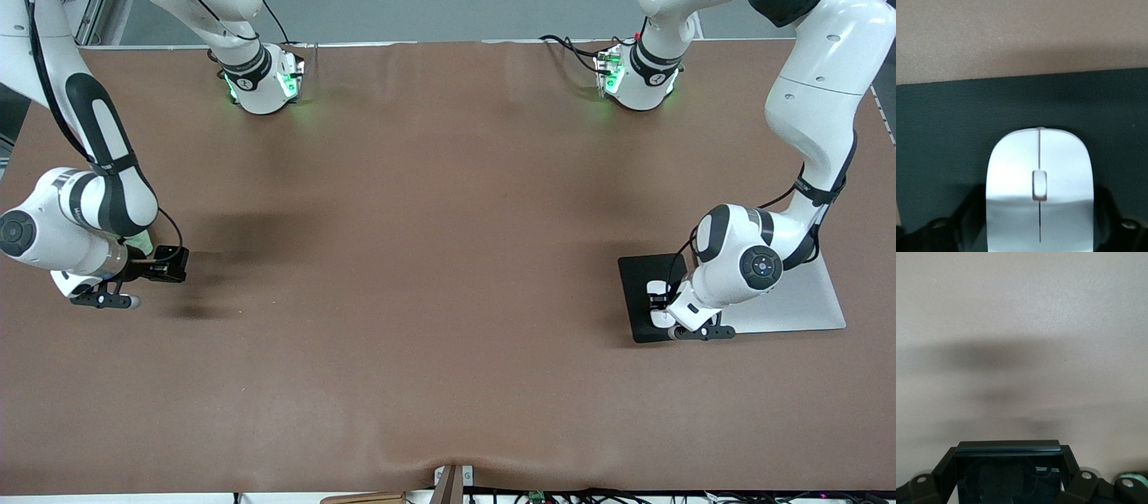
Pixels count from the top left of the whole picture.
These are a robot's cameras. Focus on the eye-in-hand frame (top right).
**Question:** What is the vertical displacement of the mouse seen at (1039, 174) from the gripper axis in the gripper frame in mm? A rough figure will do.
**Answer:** 32 up

